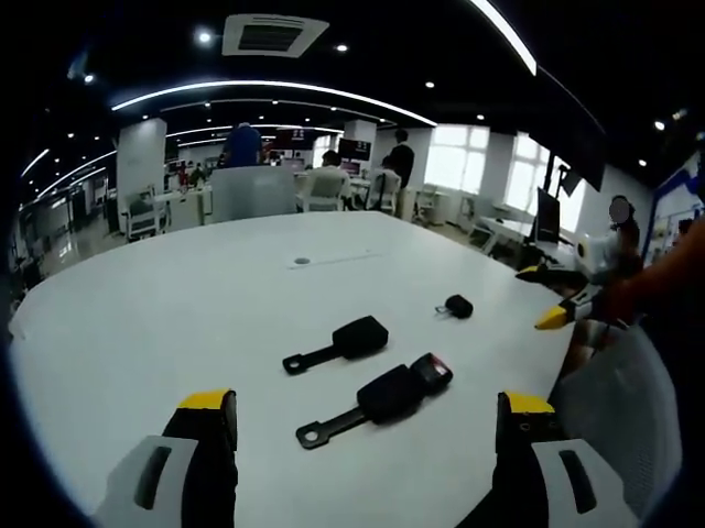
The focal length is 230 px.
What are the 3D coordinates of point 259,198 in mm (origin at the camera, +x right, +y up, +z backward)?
(-524, 425, -1043)

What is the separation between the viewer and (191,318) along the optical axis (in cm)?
33.3

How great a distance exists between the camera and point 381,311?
1.414ft

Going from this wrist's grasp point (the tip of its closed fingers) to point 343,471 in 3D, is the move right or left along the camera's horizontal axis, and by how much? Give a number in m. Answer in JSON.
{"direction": "left", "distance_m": 0.023}

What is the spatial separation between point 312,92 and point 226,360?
5566 millimetres

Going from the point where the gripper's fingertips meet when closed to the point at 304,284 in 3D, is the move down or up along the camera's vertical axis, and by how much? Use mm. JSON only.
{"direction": "up", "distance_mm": 54}

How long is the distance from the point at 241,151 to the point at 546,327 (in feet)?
9.55

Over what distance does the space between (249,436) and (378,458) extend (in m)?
0.14

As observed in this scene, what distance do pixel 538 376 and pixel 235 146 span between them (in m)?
2.99

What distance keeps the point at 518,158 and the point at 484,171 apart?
81.4 cm

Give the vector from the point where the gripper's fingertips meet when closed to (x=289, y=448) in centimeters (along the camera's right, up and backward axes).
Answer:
(-8.0, -11.3, -7.2)

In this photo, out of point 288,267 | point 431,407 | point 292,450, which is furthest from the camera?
point 288,267

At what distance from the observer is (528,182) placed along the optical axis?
128.17 inches

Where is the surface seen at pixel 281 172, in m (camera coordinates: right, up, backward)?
(-0.429, 0.581, -1.077)

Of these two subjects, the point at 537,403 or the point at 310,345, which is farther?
the point at 310,345

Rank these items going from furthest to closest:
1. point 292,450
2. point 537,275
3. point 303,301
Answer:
point 303,301 > point 537,275 > point 292,450

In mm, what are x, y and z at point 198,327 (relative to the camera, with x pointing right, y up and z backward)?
(-278, -76, -319)

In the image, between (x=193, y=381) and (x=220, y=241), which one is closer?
(x=193, y=381)

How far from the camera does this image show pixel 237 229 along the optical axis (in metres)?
0.80

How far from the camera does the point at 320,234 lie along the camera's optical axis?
80.8 cm

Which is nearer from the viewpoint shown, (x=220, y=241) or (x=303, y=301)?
(x=303, y=301)

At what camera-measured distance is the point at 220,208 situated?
0.95 meters

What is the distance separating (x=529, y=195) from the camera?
3304mm

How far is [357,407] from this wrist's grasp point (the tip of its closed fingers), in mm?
156

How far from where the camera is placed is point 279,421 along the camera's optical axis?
213 mm

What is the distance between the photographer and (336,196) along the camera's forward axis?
8.756 ft

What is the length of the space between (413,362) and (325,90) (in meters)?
5.14
